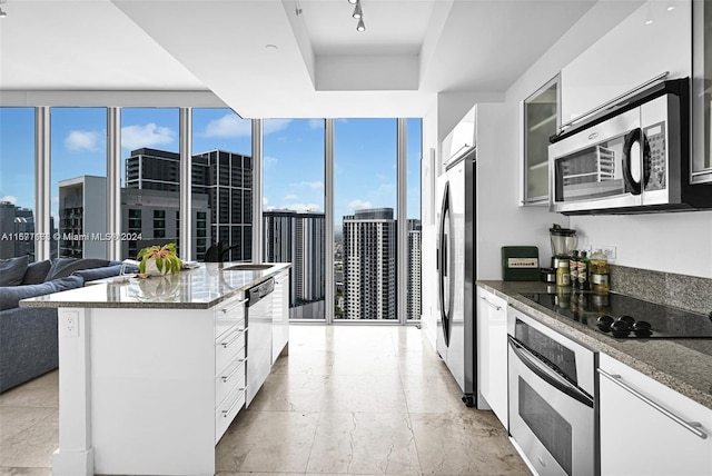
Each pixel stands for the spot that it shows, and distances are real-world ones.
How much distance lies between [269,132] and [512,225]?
12.2ft

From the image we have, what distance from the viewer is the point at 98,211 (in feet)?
18.0

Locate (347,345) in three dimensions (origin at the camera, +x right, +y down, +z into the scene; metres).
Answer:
(-0.09, 1.16, 4.30)

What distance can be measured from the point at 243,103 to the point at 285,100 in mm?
515

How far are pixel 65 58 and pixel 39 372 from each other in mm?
3316

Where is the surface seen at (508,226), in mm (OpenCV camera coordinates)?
(1067, -81, 2766)

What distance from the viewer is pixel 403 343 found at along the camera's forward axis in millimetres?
4387

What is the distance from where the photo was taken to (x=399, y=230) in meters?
5.34

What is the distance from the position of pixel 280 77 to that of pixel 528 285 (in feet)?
9.28

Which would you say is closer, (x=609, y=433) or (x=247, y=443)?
(x=609, y=433)

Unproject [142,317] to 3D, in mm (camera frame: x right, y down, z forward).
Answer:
(-1042, 389, 1940)

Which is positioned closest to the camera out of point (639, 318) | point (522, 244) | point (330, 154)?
point (639, 318)

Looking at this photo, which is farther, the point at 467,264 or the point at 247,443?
the point at 467,264

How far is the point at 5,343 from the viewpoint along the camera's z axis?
295 cm

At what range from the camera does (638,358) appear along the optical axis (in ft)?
3.55

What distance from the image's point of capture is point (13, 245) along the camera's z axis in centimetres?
545

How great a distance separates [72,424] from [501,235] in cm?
269

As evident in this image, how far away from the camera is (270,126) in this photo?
5402mm

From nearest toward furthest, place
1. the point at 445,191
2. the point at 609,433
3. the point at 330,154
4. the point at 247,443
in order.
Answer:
1. the point at 609,433
2. the point at 247,443
3. the point at 445,191
4. the point at 330,154

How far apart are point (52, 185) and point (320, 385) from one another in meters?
4.93

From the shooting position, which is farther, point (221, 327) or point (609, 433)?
point (221, 327)

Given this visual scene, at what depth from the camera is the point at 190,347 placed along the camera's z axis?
194 centimetres

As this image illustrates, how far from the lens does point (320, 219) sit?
17.7 ft
